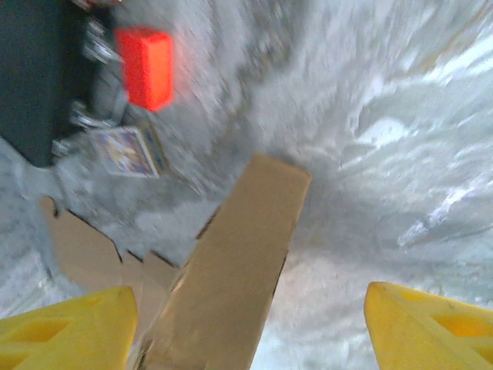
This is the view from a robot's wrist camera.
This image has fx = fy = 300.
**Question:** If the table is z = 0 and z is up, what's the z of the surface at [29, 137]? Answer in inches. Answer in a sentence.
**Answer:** Its height is 2.6 in.

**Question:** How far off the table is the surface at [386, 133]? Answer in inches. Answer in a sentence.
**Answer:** It's 0.0 in up.

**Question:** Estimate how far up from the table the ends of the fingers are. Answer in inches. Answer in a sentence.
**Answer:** The drop is 6.6 in.

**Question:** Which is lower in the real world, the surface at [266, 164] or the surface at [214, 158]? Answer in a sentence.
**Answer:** It's the surface at [214, 158].

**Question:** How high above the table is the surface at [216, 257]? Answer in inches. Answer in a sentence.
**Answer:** Its height is 4.8 in.

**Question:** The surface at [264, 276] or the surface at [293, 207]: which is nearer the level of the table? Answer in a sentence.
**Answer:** It's the surface at [293, 207].

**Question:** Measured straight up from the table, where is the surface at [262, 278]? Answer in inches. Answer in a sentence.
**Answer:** It's 4.7 in up.

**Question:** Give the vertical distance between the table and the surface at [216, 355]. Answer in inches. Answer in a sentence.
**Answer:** Its height is 6.5 in.

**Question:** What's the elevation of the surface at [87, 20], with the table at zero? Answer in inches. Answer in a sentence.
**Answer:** Its height is 1.5 in.

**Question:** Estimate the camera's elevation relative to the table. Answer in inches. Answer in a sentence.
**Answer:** The camera is at 8.4 in.

